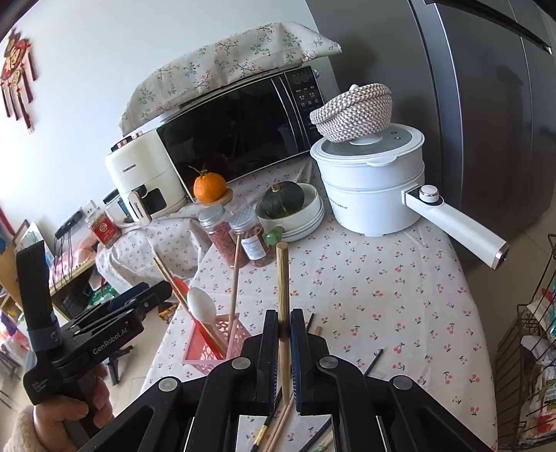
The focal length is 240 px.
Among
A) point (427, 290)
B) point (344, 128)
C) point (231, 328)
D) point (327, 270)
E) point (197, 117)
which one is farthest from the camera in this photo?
point (197, 117)

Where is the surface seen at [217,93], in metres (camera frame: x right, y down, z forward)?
(-0.158, -0.350, 0.542)

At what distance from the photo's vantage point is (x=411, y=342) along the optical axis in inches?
10.50

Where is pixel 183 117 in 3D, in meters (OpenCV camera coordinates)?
(-0.249, -0.293, 0.549)

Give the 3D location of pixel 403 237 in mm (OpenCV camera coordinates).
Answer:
(254, 17, 435)

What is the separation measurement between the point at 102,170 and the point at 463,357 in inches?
51.43

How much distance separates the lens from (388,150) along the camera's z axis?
0.370 metres

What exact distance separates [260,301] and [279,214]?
0.637 feet

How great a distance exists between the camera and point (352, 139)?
435mm

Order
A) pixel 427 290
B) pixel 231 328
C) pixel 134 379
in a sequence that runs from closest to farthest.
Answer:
1. pixel 231 328
2. pixel 427 290
3. pixel 134 379

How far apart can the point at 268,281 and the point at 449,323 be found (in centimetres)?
34.6

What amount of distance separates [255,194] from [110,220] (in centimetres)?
57.1

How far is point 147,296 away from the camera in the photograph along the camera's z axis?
18.8 cm

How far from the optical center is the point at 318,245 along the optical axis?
50.8 centimetres

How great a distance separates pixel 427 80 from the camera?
0.372m

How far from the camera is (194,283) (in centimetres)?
54.8

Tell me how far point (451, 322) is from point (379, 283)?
0.479ft

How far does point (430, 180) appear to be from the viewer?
1.735 feet

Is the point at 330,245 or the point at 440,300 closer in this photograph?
the point at 440,300

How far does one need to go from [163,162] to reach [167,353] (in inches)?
22.15

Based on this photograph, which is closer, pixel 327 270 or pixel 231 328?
pixel 231 328

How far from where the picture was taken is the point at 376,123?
377mm

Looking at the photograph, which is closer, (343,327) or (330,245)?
(343,327)
